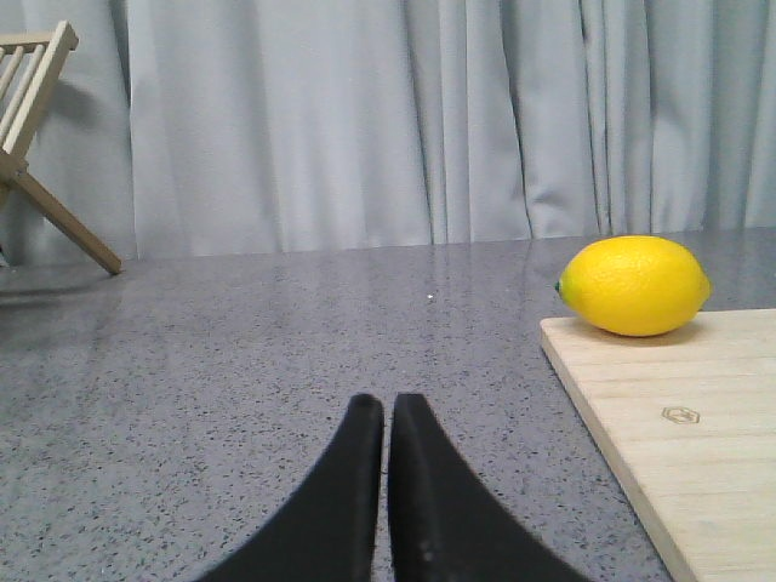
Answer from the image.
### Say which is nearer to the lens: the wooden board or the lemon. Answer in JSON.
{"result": "wooden board"}

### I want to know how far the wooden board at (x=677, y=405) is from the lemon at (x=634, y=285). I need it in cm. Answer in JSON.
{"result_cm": 8.2}

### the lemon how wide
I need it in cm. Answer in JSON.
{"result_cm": 6.3}

